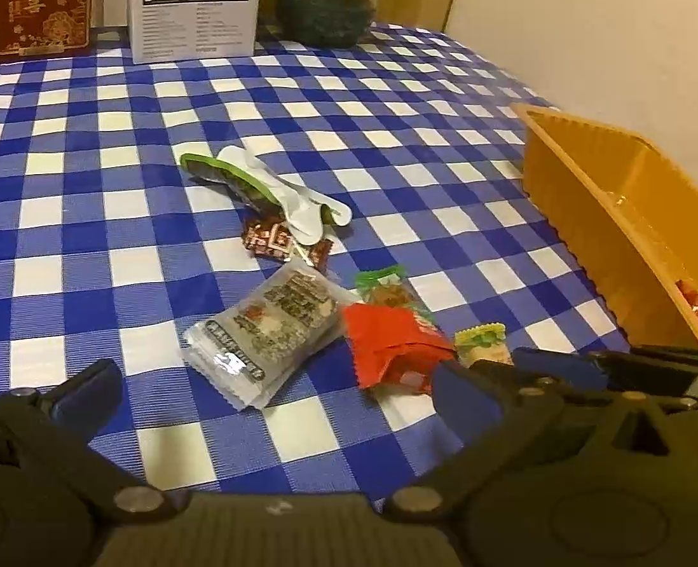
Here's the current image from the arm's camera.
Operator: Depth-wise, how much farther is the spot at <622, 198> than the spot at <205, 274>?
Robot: 7.8 inches.
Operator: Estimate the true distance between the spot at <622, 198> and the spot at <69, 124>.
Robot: 20.9 inches.
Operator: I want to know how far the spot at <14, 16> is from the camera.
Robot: 12.8 inches.
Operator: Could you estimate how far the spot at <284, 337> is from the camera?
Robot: 8.1 inches.
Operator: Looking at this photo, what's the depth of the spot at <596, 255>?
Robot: 12.1 inches.
